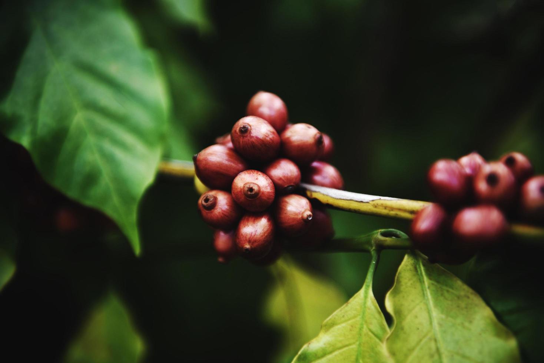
How far is it from the red coffee cherry at <478, 227> over to the cluster of coffee cherries at <265, 184>?
A. 5.4 centimetres B. 2.7 centimetres C. 0.7 centimetres D. 1.4 centimetres
A
How far is it from the coffee cherry at <218, 166> over to point <326, 185>?
A. 1.2 centimetres B. 1.9 centimetres C. 5.5 centimetres D. 3.3 centimetres
D
How far is it from point <55, 132> over to point <98, 54>?
A. 5.5 centimetres B. 8.8 centimetres C. 3.5 centimetres
C
Tell me the distance between the camera and the cluster of coffee cherries at <265, 184>.
A. 1.7 centimetres B. 6.6 centimetres C. 3.4 centimetres D. 13.1 centimetres
D
Which of the red coffee cherry at <478, 227> and point <82, 160> is at the greater distance from the camera?
A. point <82, 160> B. the red coffee cherry at <478, 227>
A
Is point <98, 54> or the coffee cherry at <218, 166> the nearer one?
A. point <98, 54> B. the coffee cherry at <218, 166>
B
